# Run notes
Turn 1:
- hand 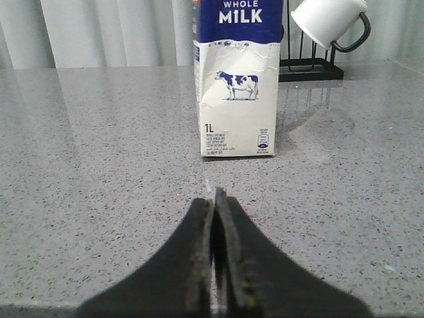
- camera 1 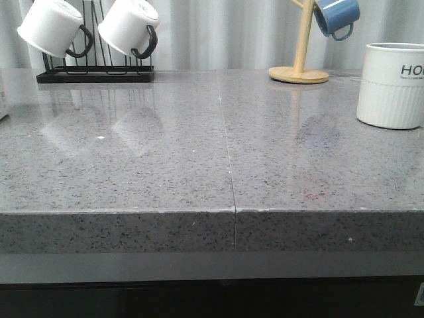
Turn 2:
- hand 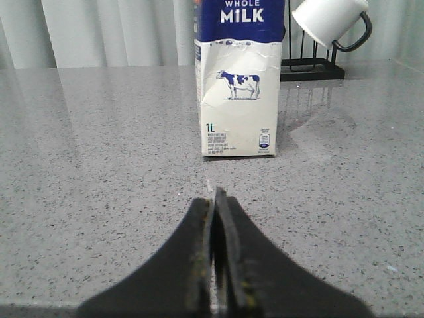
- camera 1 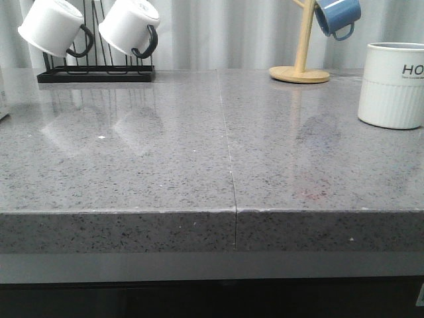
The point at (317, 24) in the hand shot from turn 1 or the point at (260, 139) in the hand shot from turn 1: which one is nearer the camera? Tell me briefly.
It looks like the point at (260, 139) in the hand shot from turn 1 is nearer.
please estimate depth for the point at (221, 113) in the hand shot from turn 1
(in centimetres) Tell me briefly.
Roughly 30.0 cm from the viewpoint.
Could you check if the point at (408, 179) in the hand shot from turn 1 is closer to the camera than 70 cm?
Yep.
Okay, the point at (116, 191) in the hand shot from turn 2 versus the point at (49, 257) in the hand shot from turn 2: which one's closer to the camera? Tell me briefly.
Going with the point at (49, 257) in the hand shot from turn 2.
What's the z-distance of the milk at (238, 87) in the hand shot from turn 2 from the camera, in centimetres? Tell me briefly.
Roughly 29.0 cm.
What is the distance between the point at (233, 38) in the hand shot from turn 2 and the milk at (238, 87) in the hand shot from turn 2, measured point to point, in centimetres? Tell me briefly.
That's roughly 4.1 cm.
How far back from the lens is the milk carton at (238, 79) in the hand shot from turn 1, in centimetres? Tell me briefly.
Close to 28.8 cm.
